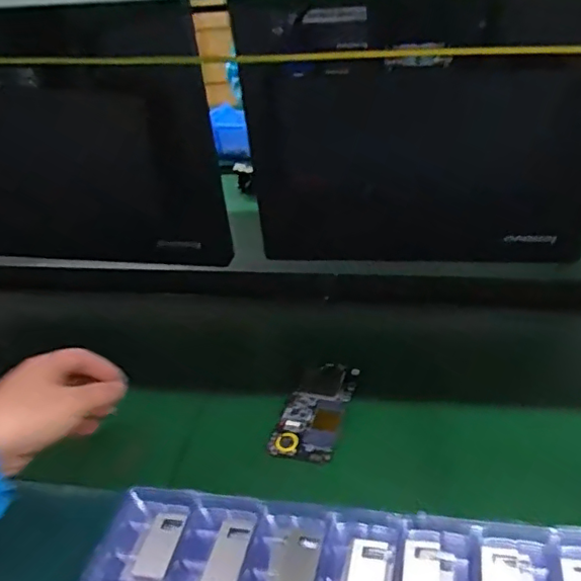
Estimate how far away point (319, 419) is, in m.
0.599
